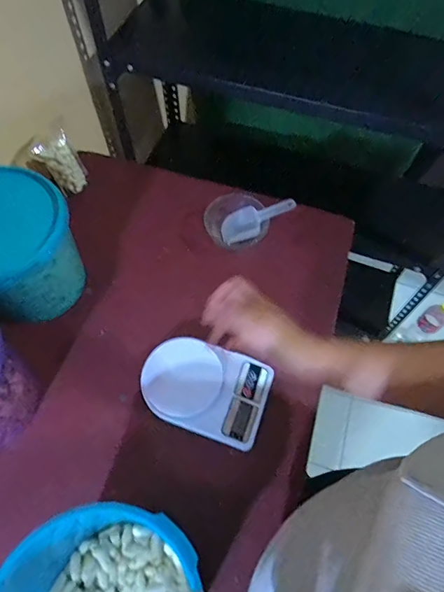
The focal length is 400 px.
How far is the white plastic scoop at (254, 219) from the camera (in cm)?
75.2
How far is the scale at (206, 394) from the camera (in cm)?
62.3
